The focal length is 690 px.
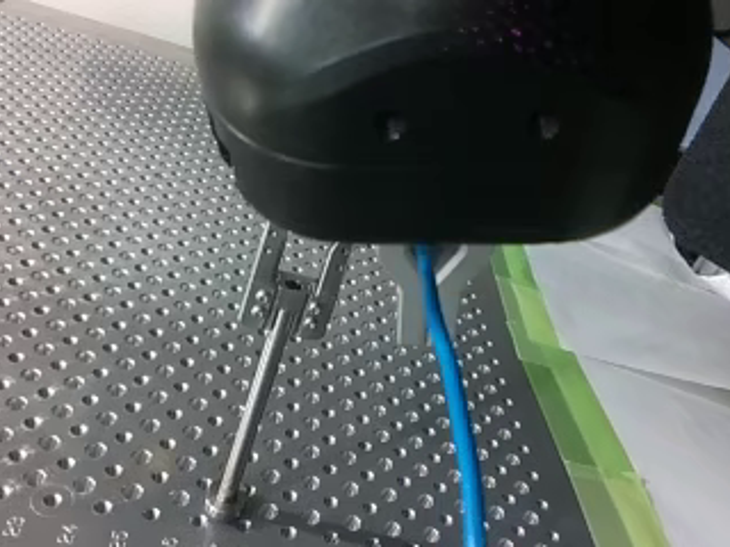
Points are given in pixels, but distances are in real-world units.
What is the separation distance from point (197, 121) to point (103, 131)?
0.322 feet

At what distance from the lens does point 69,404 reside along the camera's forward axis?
331 mm

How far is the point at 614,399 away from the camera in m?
0.482

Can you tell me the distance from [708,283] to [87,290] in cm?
68.8

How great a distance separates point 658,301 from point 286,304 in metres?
0.545

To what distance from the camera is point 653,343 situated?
586mm

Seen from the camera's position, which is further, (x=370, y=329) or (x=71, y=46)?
(x=71, y=46)

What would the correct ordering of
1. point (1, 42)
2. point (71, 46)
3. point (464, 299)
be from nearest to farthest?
point (464, 299) < point (1, 42) < point (71, 46)

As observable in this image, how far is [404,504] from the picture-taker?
0.343m

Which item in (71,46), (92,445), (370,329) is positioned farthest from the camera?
(71,46)

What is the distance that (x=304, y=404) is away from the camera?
0.381 metres

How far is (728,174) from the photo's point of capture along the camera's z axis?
0.812m

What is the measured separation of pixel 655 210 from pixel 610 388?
49.9 centimetres

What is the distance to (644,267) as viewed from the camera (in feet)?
2.503

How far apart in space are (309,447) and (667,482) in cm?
22.9

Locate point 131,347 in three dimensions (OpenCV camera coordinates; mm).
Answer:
(-126, 40, 377)

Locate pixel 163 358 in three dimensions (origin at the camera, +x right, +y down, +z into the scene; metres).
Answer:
(-0.109, 0.046, 0.376)

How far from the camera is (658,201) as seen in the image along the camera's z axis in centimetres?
92.9

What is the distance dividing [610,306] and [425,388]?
0.275 metres

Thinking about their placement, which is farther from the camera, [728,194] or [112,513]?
[728,194]

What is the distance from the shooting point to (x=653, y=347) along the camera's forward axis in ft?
1.900

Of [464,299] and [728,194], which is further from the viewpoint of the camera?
[728,194]

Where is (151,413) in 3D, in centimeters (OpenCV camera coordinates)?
(-10.5, 6.9, 34.2)
